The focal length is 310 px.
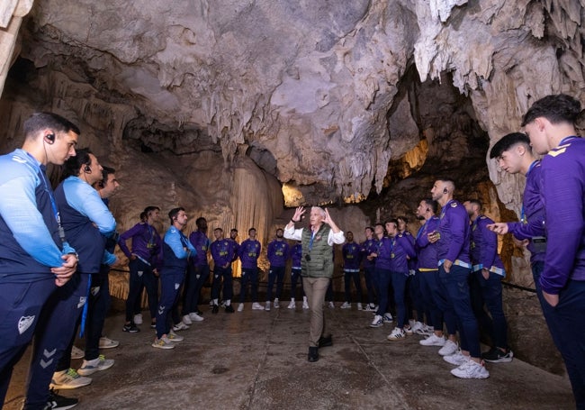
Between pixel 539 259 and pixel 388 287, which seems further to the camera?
pixel 388 287

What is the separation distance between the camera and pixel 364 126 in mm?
8266

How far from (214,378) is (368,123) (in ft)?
22.6

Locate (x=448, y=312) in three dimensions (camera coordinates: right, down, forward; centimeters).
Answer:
(186, 128, 376)

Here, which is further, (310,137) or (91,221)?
(310,137)

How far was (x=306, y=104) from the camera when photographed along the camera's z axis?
8336 millimetres

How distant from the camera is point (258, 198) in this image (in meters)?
11.3

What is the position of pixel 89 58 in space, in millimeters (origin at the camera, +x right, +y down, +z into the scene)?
(-4751, -3434, 7371)

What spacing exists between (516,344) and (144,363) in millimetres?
5368

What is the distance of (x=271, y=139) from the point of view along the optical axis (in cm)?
984

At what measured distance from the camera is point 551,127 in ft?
5.97

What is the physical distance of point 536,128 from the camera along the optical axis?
1885 mm

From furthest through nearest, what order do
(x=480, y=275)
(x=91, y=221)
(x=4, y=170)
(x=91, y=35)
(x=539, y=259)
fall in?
1. (x=91, y=35)
2. (x=480, y=275)
3. (x=91, y=221)
4. (x=539, y=259)
5. (x=4, y=170)

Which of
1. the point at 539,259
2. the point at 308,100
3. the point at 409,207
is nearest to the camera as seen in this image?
the point at 539,259

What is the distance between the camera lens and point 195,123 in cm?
1030

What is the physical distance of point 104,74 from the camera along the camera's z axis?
8.09 meters

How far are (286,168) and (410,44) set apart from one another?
5574 millimetres

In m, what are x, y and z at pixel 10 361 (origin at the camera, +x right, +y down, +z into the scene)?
(-1.50, 0.83, 1.67)

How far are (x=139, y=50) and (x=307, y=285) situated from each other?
636cm

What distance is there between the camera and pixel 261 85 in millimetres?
7672

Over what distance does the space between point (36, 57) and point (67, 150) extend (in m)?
6.77

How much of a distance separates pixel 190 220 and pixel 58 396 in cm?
783

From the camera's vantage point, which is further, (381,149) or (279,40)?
(381,149)
